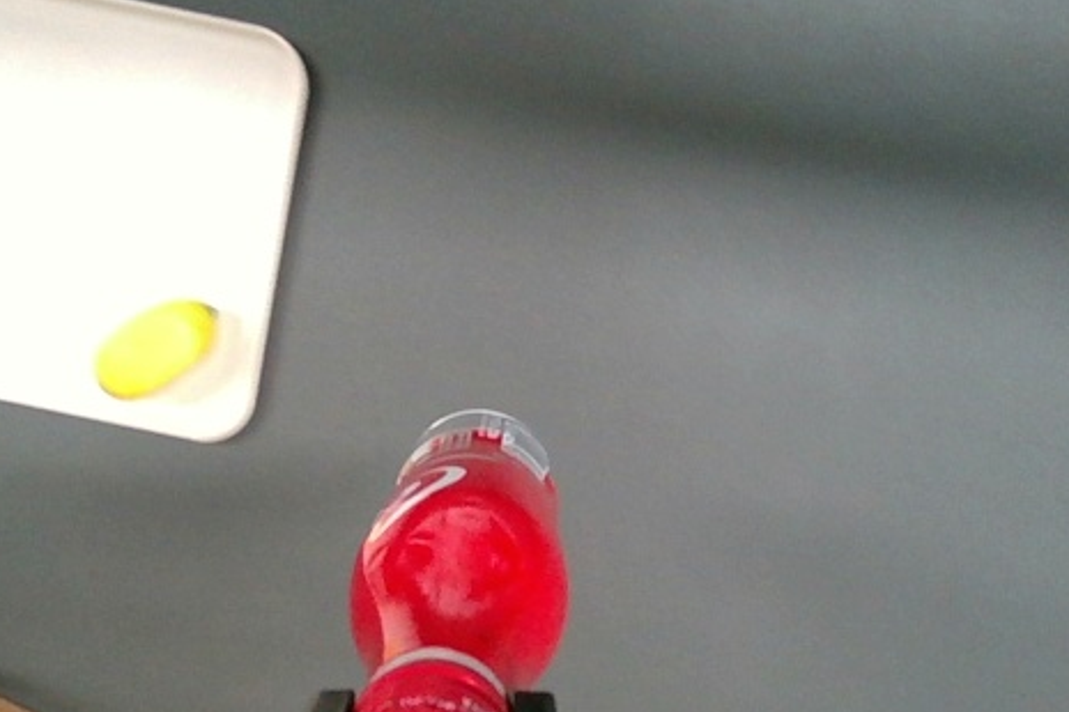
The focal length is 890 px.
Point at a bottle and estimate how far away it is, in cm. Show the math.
Location: (458, 591)
Opposite edges: (351, 633), (558, 639)
Size in the image = sqrt((558 - 351)**2 + (639 - 633)**2) = 207 px
Actual size ~ 4.5 cm
Distance from the camera = focal length * actual size / size in the image = 890 * 4.5 / 207 = 19.3 cm
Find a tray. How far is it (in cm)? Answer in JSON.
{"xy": [56, 159], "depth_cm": 57.1}
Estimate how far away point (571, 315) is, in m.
0.584
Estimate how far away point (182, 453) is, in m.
0.601
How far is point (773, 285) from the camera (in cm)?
58.0
